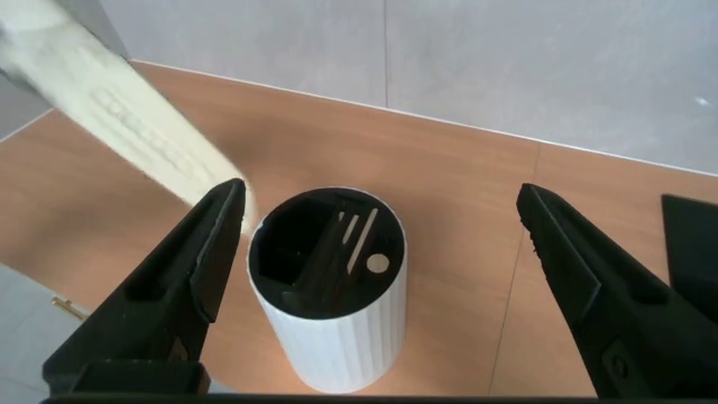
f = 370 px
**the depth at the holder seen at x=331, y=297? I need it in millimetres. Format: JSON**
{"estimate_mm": 301}

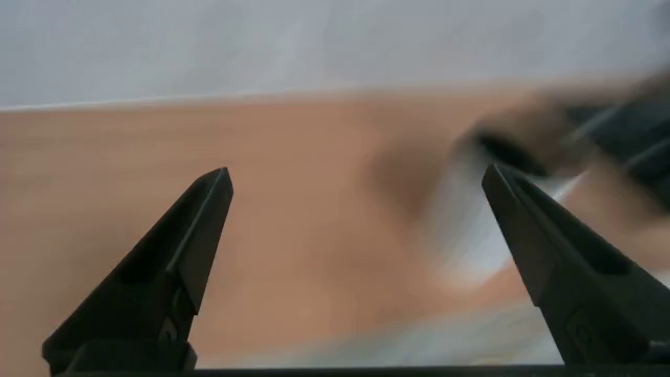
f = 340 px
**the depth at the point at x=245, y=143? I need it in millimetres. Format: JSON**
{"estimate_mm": 723}

